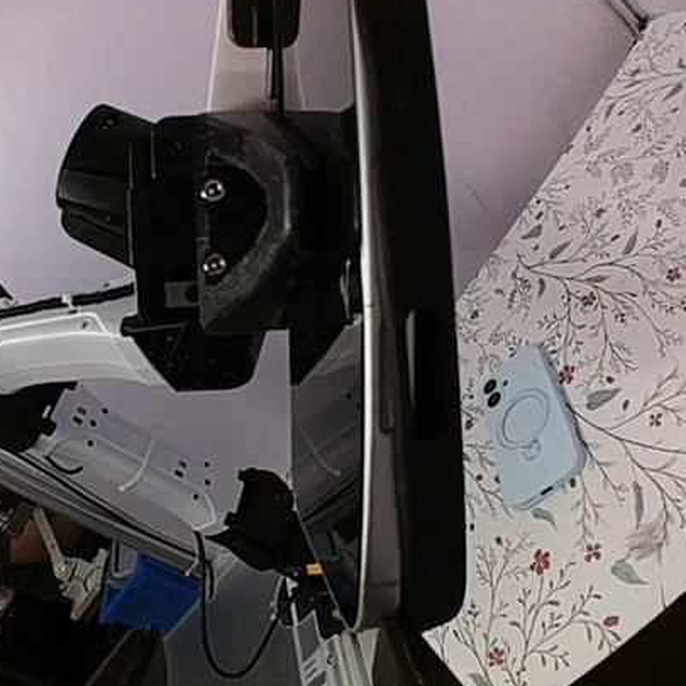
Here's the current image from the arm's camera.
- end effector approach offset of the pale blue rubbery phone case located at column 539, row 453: 29 cm
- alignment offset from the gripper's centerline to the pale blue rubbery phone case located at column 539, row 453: Right by 22 cm and down by 16 cm
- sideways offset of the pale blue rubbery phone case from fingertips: Right by 22 cm
